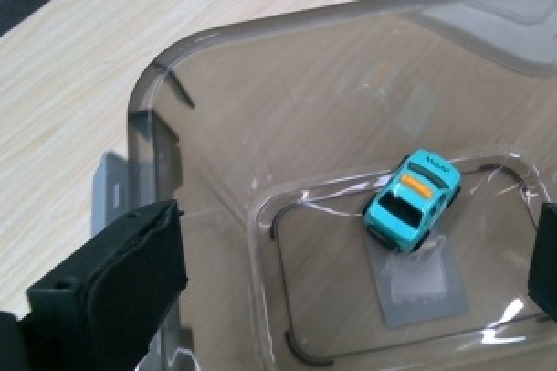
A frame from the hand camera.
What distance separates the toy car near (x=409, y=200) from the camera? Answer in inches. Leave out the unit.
9.2
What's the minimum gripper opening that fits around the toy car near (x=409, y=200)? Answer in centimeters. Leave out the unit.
3.7
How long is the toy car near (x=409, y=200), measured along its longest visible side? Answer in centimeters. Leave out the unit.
6.3
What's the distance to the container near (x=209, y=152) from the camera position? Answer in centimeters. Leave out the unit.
19.8
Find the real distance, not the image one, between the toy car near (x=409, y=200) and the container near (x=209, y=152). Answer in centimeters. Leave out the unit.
11.7
